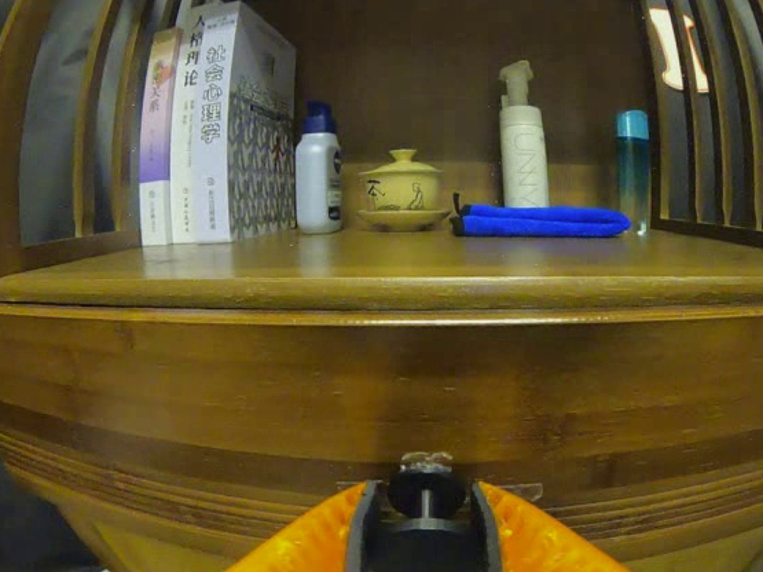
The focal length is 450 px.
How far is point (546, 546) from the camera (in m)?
0.100
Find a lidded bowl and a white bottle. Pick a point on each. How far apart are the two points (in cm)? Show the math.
Lidded bowl: pixel (400, 189), depth: about 37.6 cm
White bottle: pixel (316, 176), depth: about 37.2 cm
Difference in the image plane: about 7.5 cm
Depth difference = 37.6 - 37.2 = 0.4 cm
Straight-line distance = sqrt(difference in the image plane^2 + depth difference^2) = sqrt(7.5^2 + 0.4^2) = 7.5 cm
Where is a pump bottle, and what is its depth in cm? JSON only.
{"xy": [523, 142], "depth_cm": 39.8}
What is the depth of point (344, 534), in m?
0.112
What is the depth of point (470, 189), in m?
0.493
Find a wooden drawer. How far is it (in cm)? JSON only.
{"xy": [433, 395], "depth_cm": 15.3}
